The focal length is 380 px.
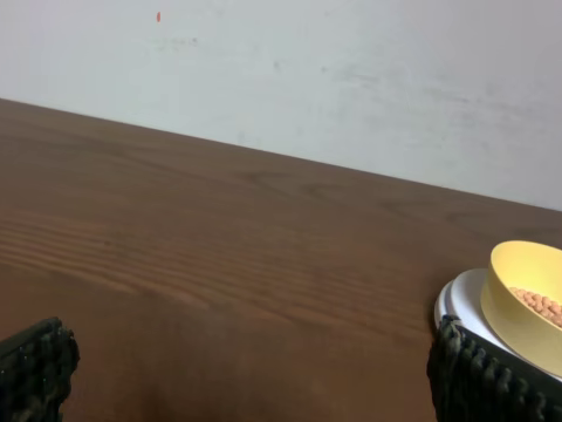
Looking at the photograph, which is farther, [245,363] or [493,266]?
[493,266]

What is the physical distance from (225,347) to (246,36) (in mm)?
423

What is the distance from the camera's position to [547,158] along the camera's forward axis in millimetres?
607

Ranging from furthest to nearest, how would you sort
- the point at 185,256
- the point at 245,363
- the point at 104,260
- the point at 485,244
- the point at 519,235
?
the point at 519,235 > the point at 485,244 > the point at 185,256 > the point at 104,260 > the point at 245,363

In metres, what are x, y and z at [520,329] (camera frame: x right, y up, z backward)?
(0.169, -0.084, -0.279)

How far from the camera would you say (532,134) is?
0.588 metres

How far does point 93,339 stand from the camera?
0.261 metres

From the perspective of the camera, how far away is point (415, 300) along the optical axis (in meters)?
0.377

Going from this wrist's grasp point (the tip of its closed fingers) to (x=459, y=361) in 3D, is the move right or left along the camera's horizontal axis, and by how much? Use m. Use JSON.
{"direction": "right", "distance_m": 0.048}

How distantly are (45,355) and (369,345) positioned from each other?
0.276 m

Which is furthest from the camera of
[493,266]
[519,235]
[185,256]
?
[519,235]

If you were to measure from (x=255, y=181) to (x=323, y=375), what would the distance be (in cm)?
29.4

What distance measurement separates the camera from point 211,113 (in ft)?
1.915

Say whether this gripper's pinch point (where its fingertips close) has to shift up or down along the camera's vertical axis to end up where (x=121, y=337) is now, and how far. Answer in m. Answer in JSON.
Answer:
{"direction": "down", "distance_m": 0.058}

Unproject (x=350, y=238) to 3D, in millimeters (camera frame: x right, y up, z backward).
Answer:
(80, -32, -447)

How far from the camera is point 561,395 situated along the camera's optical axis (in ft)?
0.216

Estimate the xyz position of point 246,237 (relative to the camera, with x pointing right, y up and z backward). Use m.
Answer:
(-0.037, -0.028, -0.405)

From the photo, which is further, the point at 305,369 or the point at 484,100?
the point at 484,100

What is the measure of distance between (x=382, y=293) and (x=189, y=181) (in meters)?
0.267

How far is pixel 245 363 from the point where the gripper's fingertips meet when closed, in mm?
195

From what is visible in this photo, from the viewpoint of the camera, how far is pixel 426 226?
20.05 inches

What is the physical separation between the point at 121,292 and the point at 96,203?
0.139 meters

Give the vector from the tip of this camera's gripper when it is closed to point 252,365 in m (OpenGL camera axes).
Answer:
(-0.014, -0.078, -0.179)

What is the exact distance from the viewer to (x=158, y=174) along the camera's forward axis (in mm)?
478

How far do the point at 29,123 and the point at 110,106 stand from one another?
0.117 metres

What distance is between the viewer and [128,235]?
1.194 ft

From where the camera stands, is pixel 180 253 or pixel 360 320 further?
pixel 180 253
